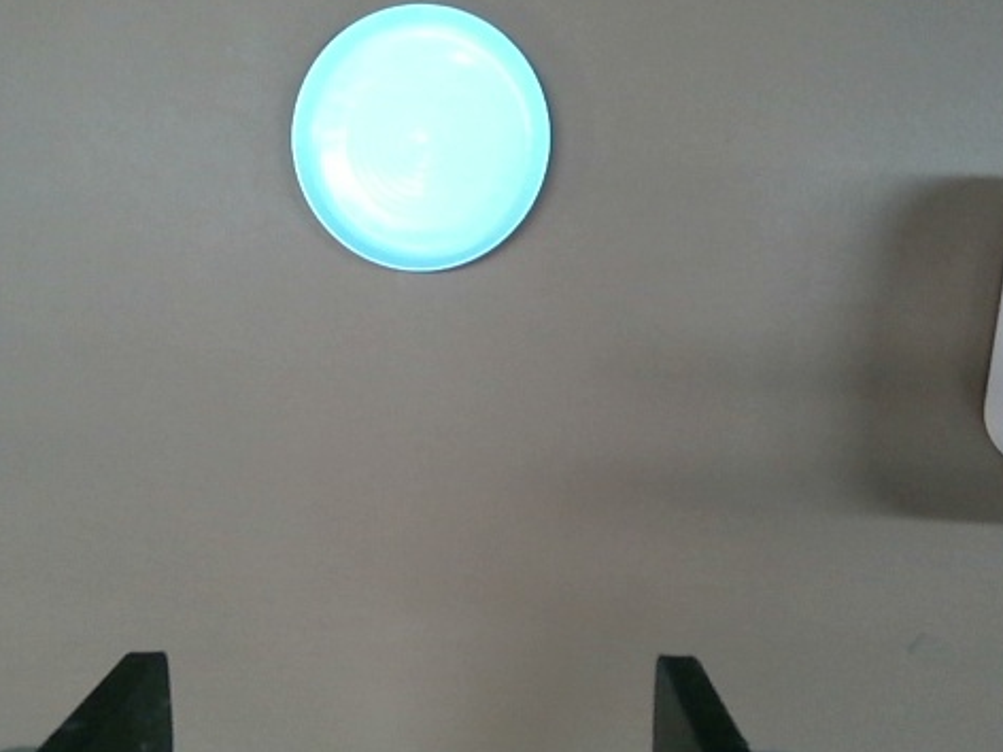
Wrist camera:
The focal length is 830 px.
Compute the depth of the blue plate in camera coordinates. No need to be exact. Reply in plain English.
0.60 m.
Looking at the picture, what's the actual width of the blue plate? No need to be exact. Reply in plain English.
About 0.19 m, judging by the image.
